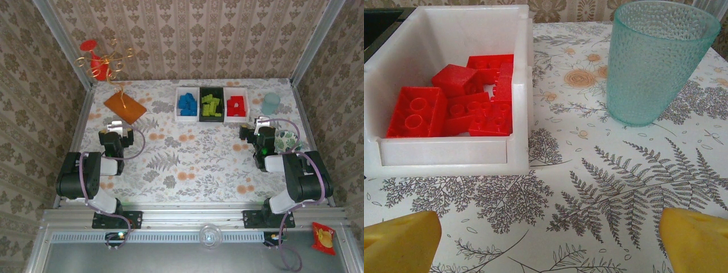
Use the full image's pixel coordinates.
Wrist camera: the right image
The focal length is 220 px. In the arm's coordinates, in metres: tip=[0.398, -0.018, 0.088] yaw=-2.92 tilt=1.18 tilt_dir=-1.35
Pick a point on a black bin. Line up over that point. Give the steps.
Black bin: pixel (375, 26)
Where the gripper would land: (551, 264)
Offset right in the image ≈ -0.188 m
Offset up in the image ≈ 0.219 m
Image right, in the arm's axes = (cos(yaw), sin(yaw)) = (cos(-2.92), sin(-2.92)) = (-0.976, -0.220)
Image up, in the arm's axes = (-sin(yaw), cos(yaw)) = (0.220, -0.976)
Move = offset right × image right + offset up × image up = -0.188 × (-0.976, -0.220) + 0.219 × (0.220, -0.976) = (0.232, -0.172) m
Goal = tip + move = (0.398, -0.018) + (0.232, -0.172) = (0.630, -0.190) m
Length of the move = √(0.232² + (-0.172)²) = 0.289 m
Lined up to begin with (within 0.02 m)? 0.289 ≥ 0.02, so no
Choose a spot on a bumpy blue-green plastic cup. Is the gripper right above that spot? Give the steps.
Bumpy blue-green plastic cup: pixel (658, 59)
Where the gripper would land: (551, 264)
Offset right in the image ≈ 0.080 m
Offset up in the image ≈ 0.111 m
Image right, in the arm's axes = (cos(yaw), sin(yaw)) = (cos(-2.92), sin(-2.92)) = (-0.976, -0.220)
Image up, in the arm's axes = (-sin(yaw), cos(yaw)) = (0.220, -0.976)
Move = offset right × image right + offset up × image up = 0.080 × (-0.976, -0.220) + 0.111 × (0.220, -0.976) = (-0.054, -0.126) m
Goal = tip + move = (0.398, -0.018) + (-0.054, -0.126) = (0.344, -0.144) m
Length of the move = √((-0.054)² + (-0.126)²) = 0.137 m
Lined up (within 0.02 m)? 0.137 ≥ 0.02, so no
